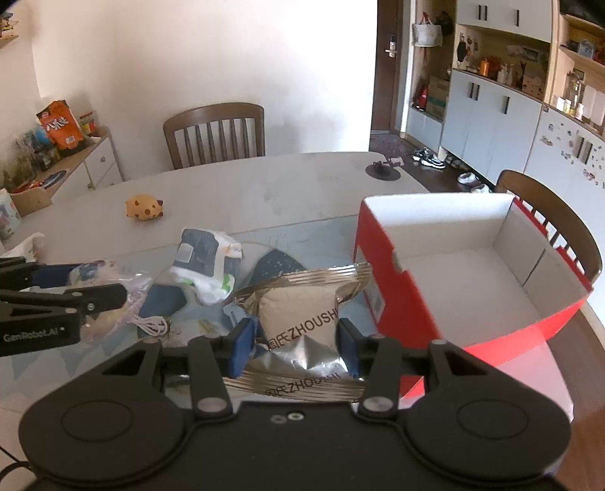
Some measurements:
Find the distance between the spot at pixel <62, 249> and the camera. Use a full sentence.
Looking through the camera, the spot at pixel <62, 249> is about 44.2 centimeters away.
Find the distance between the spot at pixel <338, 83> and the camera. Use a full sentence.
Looking through the camera, the spot at pixel <338, 83> is about 114.1 centimeters away.
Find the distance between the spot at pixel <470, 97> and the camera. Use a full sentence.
Looking through the camera, the spot at pixel <470, 97> is about 172.9 centimeters away.
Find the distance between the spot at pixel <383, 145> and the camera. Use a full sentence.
Looking through the camera, the spot at pixel <383, 145> is about 267.3 centimeters away.
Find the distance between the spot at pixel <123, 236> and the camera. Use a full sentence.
Looking through the camera, the spot at pixel <123, 236> is about 46.4 centimeters away.
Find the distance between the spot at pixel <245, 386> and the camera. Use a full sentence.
Looking through the camera, the spot at pixel <245, 386> is about 13.0 centimeters away.
